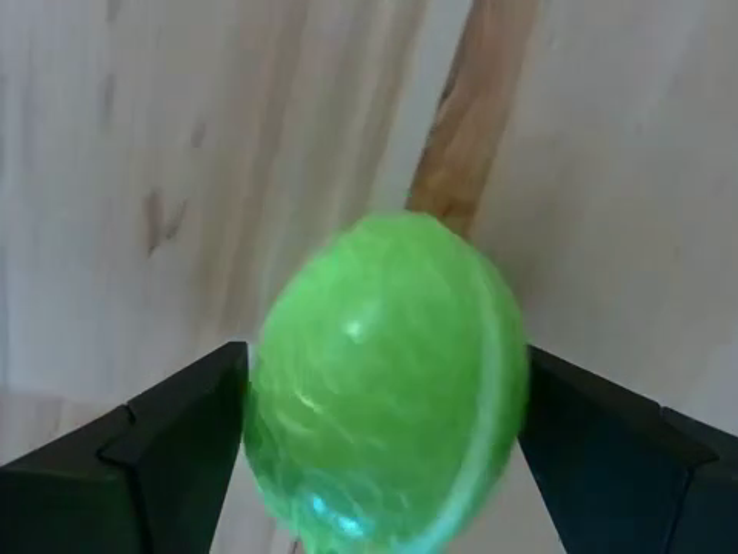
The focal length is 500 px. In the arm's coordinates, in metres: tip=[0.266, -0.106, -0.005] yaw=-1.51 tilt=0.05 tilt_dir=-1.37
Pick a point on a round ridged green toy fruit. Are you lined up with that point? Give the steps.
Round ridged green toy fruit: pixel (385, 408)
Going straight down, the gripper lands at: (388, 368)
Offset right in the picture: about -0.004 m
Offset up in the picture: about 0.010 m, ignoring height (the point only appears below the landing spot because of the viewpoint)
Picture right, in the arm's axes = (cos(yaw), sin(yaw)) = (cos(-1.51), sin(-1.51)) = (0.061, -0.998)
Picture up, in the arm's axes = (-sin(yaw), cos(yaw)) = (0.998, 0.061)
Move = offset right * picture right + offset up * picture up = -0.004 * (0.061, -0.998) + 0.010 * (0.998, 0.061) = (0.010, 0.005) m
Target = tip + move = (0.266, -0.106) + (0.010, 0.005) = (0.276, -0.101) m
Length of the move = sqrt(0.010^2 + 0.005^2) = 0.011 m
Lined up (within 0.02 m)? 0.011 < 0.02, so yes
